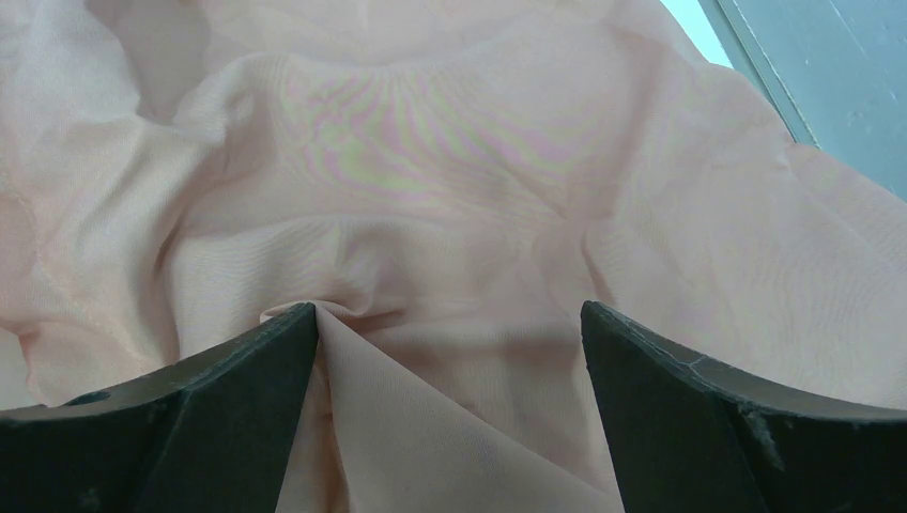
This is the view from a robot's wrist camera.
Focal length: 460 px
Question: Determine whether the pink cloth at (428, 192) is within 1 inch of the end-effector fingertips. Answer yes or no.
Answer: no

